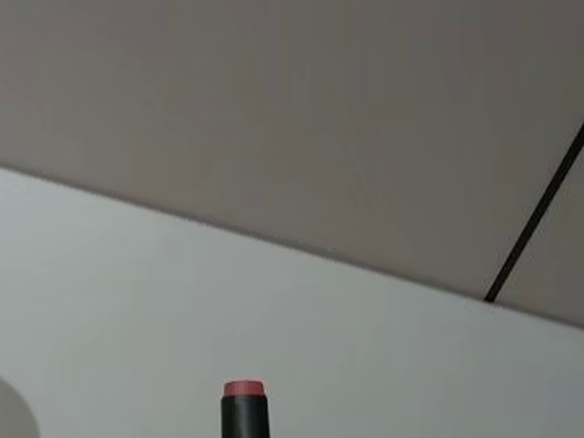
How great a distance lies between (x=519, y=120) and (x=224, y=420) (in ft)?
0.537

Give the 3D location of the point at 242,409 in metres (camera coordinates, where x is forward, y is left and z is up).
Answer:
(0.167, 0.013, -0.051)

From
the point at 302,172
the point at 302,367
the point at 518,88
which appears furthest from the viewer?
the point at 302,172

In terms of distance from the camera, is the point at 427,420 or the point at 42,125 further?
the point at 42,125

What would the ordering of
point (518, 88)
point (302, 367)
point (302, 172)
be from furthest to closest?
point (302, 172) → point (302, 367) → point (518, 88)

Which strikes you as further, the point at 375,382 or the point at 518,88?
the point at 375,382

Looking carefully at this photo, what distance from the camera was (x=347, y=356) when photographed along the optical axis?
11.03 inches

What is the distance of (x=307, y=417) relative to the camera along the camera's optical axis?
0.257 meters

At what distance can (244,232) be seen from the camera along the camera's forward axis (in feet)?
1.083

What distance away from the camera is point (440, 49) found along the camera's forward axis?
9.67 inches

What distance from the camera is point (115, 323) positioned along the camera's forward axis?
0.279 metres

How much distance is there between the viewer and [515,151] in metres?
0.264

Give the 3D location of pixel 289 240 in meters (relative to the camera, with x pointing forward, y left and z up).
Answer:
(0.326, 0.002, -0.012)

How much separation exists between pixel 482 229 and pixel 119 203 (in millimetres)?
178

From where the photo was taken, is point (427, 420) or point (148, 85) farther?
point (148, 85)

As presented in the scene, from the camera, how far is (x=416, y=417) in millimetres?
265

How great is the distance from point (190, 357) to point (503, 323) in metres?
0.148

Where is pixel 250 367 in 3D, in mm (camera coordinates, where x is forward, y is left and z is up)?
(268, 18, -63)

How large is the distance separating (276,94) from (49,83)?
112mm

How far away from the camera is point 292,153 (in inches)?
11.46

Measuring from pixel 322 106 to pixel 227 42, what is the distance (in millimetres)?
46

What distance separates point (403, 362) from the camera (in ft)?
0.928

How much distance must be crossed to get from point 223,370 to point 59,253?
107 mm
